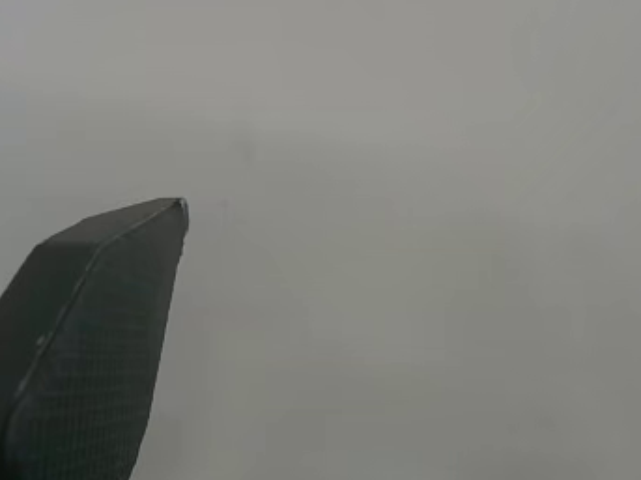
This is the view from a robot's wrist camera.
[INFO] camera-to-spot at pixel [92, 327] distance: 7.2 centimeters
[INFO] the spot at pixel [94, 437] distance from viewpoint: 7.2 centimeters
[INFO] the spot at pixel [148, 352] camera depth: 8.7 centimeters
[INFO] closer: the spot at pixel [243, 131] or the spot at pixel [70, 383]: the spot at pixel [70, 383]
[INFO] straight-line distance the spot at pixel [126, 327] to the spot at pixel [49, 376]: 1.6 centimeters
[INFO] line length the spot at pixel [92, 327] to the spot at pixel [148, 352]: 1.6 centimeters
